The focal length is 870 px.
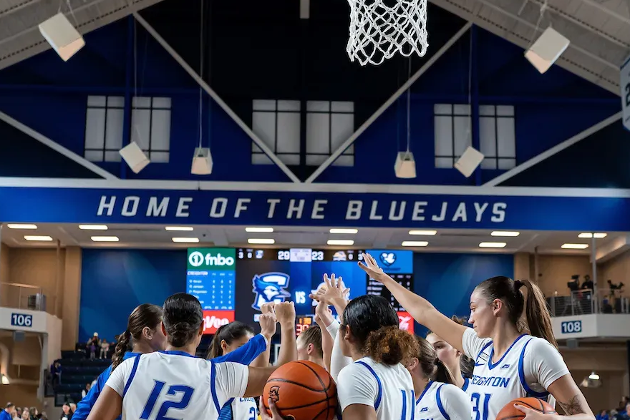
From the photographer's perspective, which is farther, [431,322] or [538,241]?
[538,241]

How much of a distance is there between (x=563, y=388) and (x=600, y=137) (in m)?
24.5

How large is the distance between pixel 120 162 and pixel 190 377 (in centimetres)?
2292

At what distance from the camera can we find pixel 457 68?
2708 centimetres

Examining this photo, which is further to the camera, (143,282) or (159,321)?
(143,282)

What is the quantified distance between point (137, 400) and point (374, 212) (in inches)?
867

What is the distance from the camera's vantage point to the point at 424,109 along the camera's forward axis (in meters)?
26.9

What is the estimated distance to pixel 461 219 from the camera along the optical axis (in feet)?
84.2

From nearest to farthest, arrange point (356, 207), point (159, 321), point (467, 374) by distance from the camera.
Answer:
point (159, 321), point (467, 374), point (356, 207)

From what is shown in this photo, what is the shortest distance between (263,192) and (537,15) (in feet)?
30.8

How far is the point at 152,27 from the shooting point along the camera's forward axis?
26.7m

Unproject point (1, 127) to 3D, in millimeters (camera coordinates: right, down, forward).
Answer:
(-9267, -2429, 25688)

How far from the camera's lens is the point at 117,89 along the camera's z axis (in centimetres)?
2647

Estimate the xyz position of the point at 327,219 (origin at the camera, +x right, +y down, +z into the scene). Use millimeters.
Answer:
(367, 273, 25468)

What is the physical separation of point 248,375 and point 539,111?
24.4 metres

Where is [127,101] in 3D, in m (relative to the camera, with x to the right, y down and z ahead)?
(-5.62, -3.24, 26.14)

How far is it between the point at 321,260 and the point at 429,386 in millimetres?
21088

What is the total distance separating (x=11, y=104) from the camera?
26118mm

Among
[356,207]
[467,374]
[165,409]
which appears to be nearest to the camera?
[165,409]

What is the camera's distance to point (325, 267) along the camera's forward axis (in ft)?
84.0

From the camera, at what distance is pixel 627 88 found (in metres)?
23.6

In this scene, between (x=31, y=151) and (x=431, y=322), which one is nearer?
(x=431, y=322)

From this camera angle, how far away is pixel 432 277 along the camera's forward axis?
2951 centimetres
